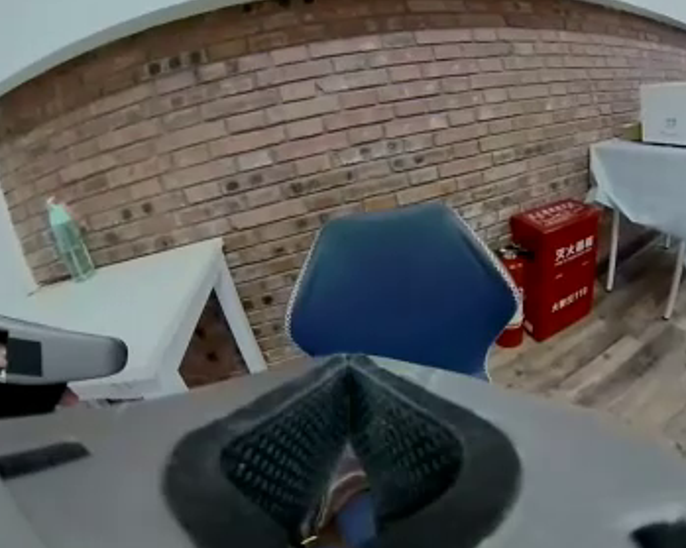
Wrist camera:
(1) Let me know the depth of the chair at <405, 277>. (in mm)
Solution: Its depth is about 590 mm.
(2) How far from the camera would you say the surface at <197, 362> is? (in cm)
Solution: The surface at <197, 362> sits about 108.3 cm away.
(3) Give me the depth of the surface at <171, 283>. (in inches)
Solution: Roughly 25.3 in.
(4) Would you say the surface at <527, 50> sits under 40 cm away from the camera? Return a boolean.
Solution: False
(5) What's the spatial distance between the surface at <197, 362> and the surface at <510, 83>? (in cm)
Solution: They're about 160.0 cm apart.
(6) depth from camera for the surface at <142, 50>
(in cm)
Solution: Roughly 62.6 cm from the viewpoint.
